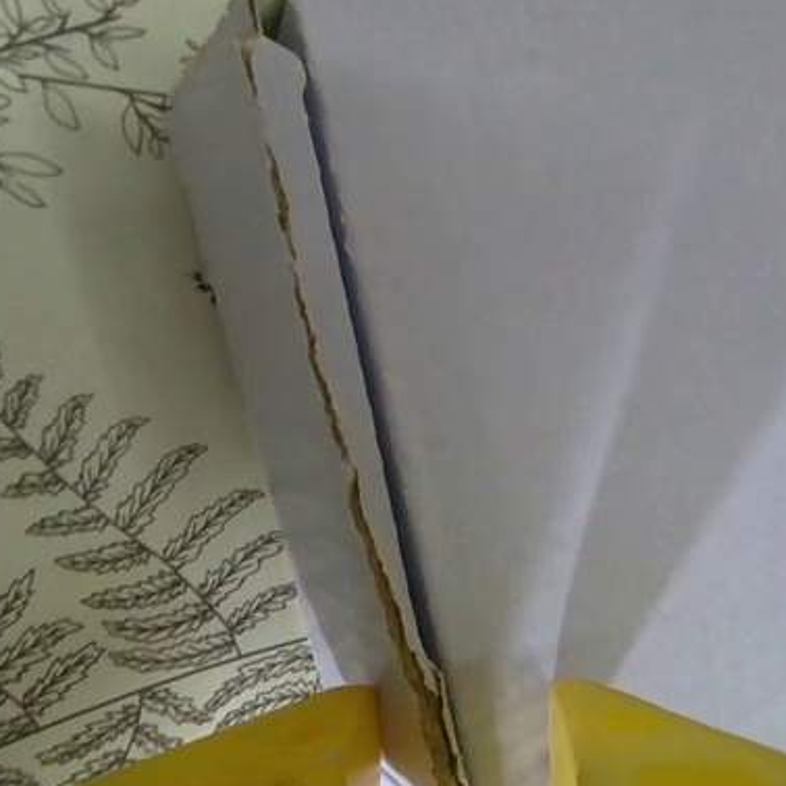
left or right of the jaws: the paper box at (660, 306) right
Forward gap along the tool axis between gripper tips and the paper box (centimetres)? No need to be exact. Just the number. 3
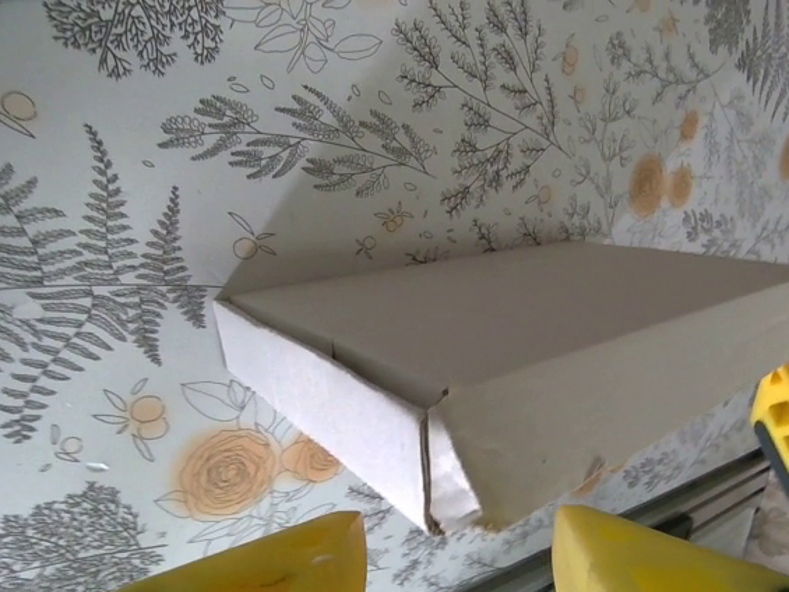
Forward gap along the tool axis between gripper tips and the off-white cardboard box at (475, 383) (centimetres)? No need to be exact. Just the number. 2
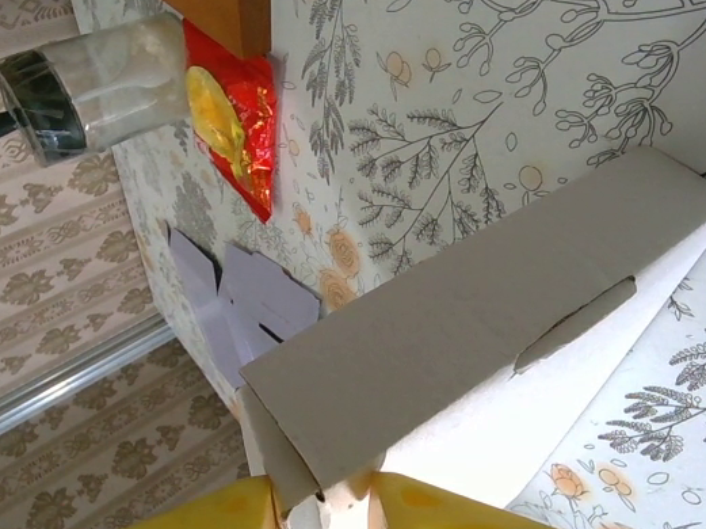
Forward gap along the tool axis between gripper tips and the wooden block at (228, 7) (centimetres)? No need to be exact. Just the number. 21
